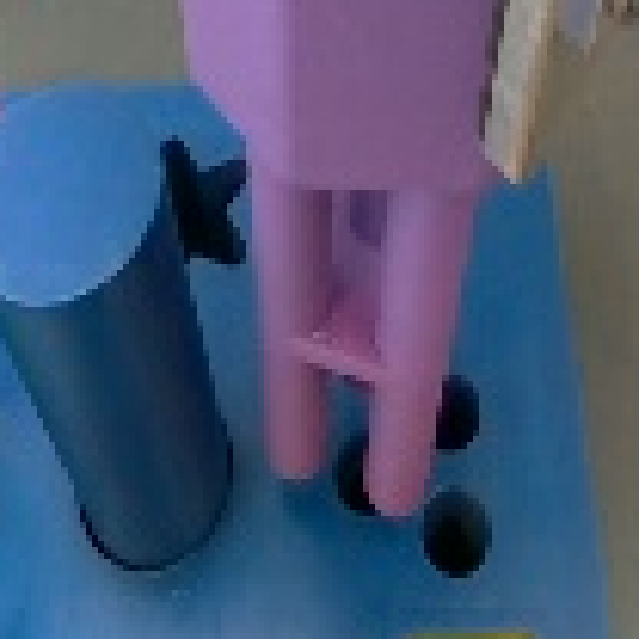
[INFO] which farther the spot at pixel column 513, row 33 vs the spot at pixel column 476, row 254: spot at pixel column 476, row 254
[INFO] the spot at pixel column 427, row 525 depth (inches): 10.9
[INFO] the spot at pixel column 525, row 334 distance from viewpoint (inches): 11.1
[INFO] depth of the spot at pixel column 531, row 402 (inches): 10.8
